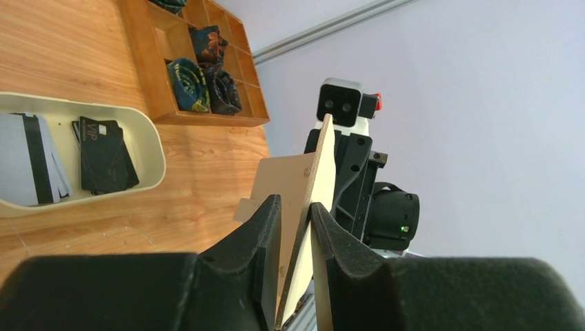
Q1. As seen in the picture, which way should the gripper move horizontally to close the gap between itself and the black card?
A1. left

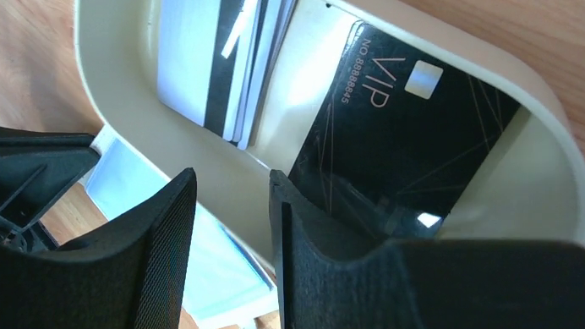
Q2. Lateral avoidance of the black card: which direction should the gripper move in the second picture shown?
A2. left

